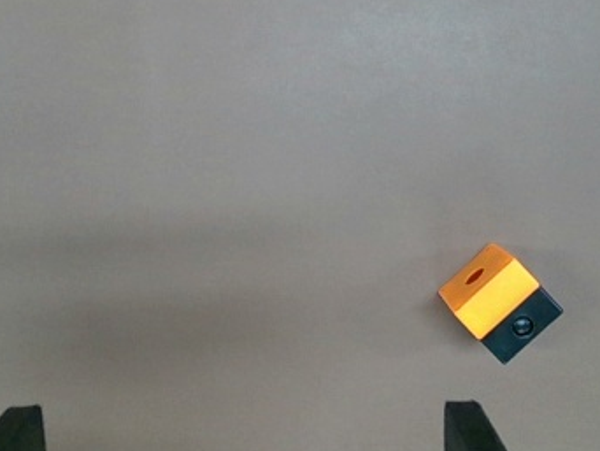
Estimate the distance from the camera to the surface at (223, 383). A rough figure will do.
=> 69 cm
Depth estimate for the surface at (435, 143), please. A rough figure will do.
=> 65 cm
Range to the surface at (232, 344)? A rough figure will do.
=> 68 cm
Find the depth of the surface at (265, 332). A rough figure will do.
=> 68 cm
please estimate depth for the surface at (55, 83)
A rough figure will do.
=> 64 cm
How far back from the lens is the surface at (335, 213)? A rough figure will do.
=> 66 cm
